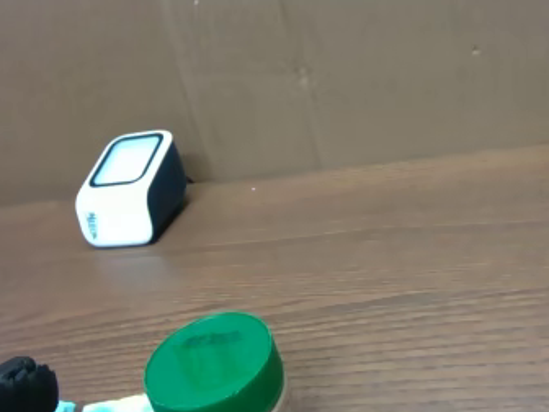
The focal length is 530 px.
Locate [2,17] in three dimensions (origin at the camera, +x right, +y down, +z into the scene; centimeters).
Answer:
(-33.7, -23.6, 68.6)

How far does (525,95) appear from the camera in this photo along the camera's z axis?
54.5 cm

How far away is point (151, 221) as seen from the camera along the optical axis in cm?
57.7

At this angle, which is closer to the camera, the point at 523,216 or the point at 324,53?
the point at 523,216

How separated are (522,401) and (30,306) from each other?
1.463ft

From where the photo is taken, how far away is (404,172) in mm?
590

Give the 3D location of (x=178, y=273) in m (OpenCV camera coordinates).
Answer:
(-0.089, 0.064, 0.519)

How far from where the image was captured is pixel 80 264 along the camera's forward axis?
23.25 inches

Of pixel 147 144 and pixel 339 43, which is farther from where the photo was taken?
pixel 147 144

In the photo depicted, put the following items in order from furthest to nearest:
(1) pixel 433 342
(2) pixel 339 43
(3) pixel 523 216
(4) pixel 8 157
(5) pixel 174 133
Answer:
(4) pixel 8 157 > (5) pixel 174 133 > (2) pixel 339 43 > (3) pixel 523 216 > (1) pixel 433 342

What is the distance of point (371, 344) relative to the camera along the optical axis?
36.3cm

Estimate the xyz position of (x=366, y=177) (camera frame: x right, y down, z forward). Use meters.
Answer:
(0.107, -0.033, 0.601)

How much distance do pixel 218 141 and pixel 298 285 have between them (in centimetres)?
29.2

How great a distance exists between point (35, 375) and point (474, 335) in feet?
1.01

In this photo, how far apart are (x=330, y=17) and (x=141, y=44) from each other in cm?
23.5

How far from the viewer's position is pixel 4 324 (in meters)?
0.52

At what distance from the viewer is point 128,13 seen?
2.078 feet

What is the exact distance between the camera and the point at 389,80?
582 mm

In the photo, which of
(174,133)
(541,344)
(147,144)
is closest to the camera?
(541,344)

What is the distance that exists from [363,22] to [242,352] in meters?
0.41

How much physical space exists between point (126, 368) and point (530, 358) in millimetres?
285

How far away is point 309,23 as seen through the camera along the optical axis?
57.7 centimetres

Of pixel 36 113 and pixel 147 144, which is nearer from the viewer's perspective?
pixel 147 144
